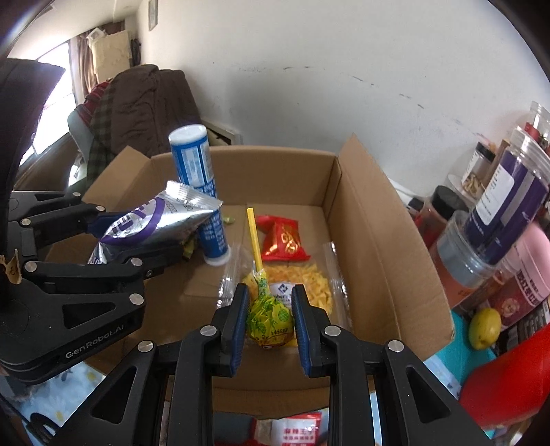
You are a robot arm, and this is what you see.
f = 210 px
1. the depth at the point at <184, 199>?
0.130 m.
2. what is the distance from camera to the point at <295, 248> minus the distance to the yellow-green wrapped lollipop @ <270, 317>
0.120 m.
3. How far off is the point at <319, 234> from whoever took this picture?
0.262 m.
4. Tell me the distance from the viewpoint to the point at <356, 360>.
0.058 m.
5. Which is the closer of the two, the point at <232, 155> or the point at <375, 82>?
The point at <232, 155>.
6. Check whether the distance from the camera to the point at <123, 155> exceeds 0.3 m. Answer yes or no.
No.
